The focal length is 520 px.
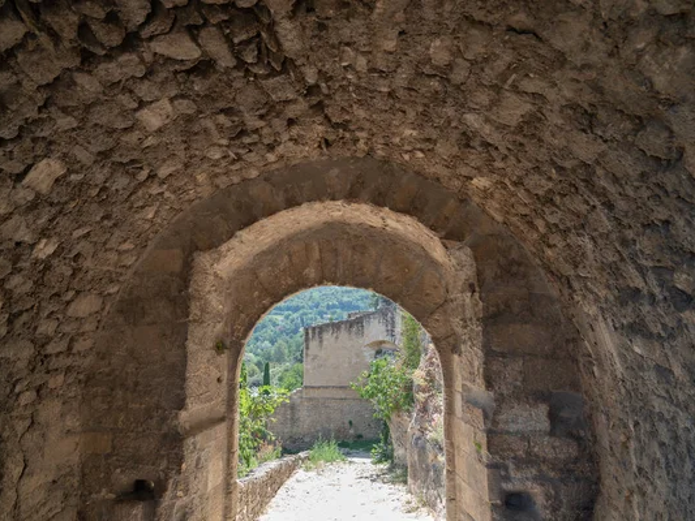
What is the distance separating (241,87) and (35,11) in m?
0.78

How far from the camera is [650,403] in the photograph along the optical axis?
2.23 metres

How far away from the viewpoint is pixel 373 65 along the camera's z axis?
198 centimetres

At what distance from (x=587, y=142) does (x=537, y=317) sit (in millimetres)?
1422

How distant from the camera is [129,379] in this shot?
3078mm

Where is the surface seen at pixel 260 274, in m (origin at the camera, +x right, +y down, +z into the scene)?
(-0.65, 0.10, 3.85)

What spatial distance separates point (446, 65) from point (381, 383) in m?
8.52

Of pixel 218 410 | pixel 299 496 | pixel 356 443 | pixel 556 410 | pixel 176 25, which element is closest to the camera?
pixel 176 25

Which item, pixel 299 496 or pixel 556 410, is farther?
pixel 299 496

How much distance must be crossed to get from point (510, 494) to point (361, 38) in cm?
250

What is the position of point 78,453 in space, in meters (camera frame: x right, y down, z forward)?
(-1.58, 1.14, 3.01)

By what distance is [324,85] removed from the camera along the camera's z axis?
217 cm

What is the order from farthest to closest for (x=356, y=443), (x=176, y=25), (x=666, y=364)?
(x=356, y=443), (x=666, y=364), (x=176, y=25)

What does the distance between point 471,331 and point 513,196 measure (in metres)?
0.97

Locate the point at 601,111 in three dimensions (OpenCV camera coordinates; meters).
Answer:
(0.81, -0.47, 1.66)

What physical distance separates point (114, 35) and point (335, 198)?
63.2 inches

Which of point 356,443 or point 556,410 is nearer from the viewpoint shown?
point 556,410

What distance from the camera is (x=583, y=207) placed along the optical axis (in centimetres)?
217

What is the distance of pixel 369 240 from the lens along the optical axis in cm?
384

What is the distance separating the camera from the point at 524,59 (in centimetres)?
168

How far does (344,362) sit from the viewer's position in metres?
18.3

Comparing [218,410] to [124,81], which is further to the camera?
[218,410]

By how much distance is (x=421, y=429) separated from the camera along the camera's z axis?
710 cm
